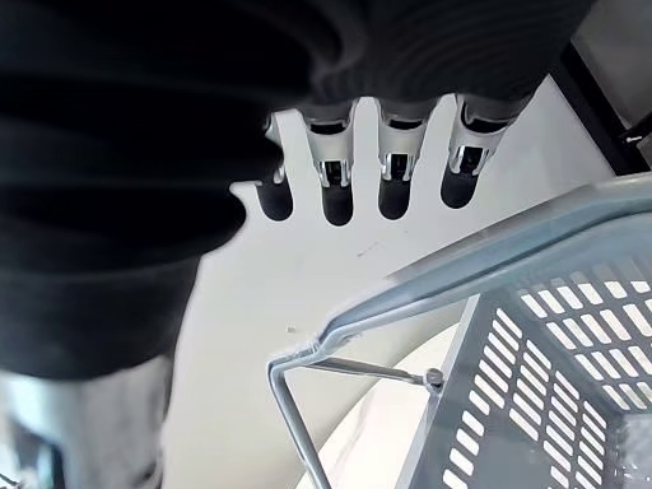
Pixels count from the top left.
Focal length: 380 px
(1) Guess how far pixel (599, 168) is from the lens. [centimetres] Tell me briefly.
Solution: 71.3 centimeters.
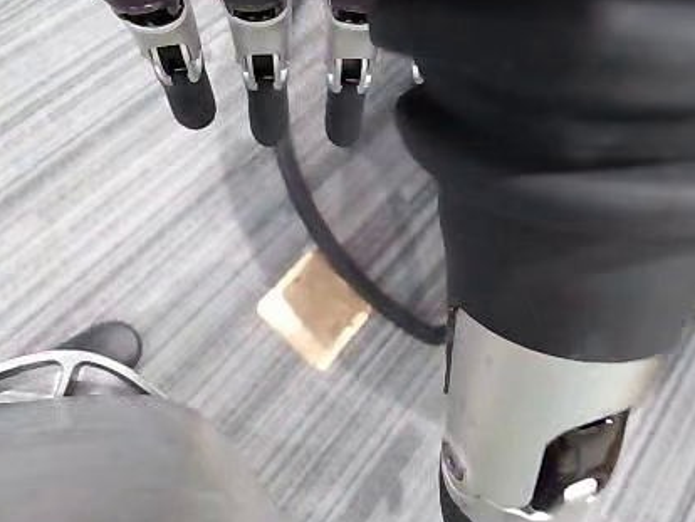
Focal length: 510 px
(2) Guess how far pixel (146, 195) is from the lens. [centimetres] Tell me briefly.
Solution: 57.2 centimeters.
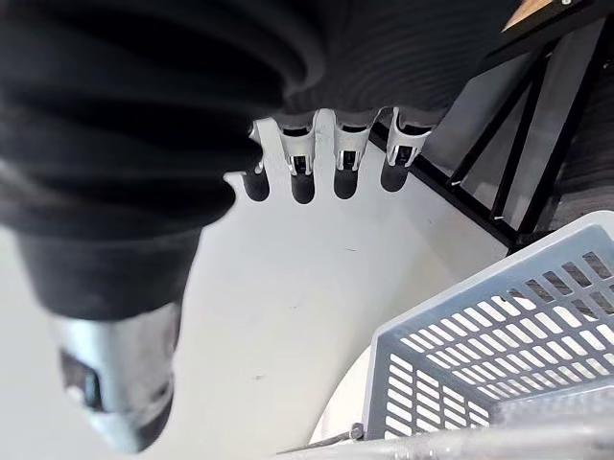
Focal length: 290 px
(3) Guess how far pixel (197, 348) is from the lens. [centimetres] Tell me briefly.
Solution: 61.7 centimeters.
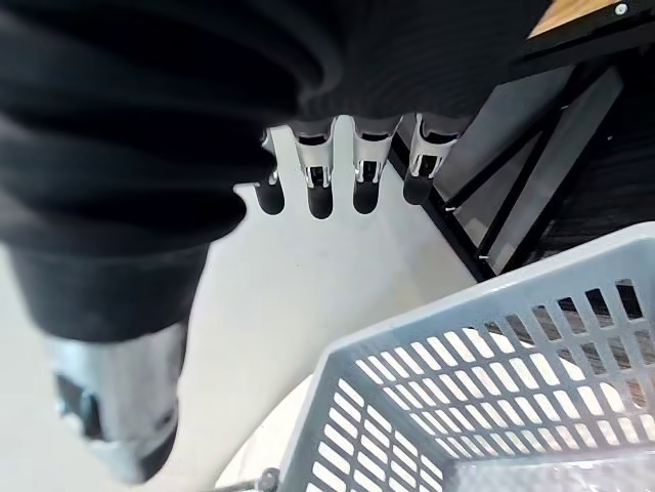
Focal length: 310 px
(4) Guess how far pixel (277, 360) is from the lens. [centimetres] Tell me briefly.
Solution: 61.0 centimeters.
